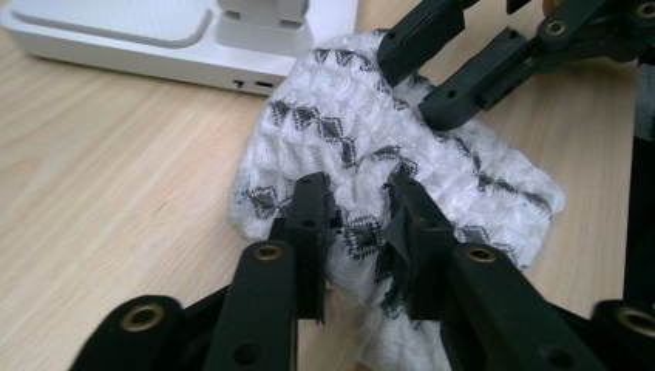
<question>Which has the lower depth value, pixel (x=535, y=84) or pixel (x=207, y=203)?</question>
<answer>Pixel (x=207, y=203).</answer>
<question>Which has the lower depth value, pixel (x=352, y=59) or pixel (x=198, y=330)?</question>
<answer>Pixel (x=198, y=330).</answer>
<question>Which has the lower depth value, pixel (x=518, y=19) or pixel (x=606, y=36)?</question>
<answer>Pixel (x=606, y=36).</answer>
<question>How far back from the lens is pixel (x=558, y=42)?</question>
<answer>0.107 meters.</answer>
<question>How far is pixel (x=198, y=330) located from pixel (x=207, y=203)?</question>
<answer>0.082 meters.</answer>
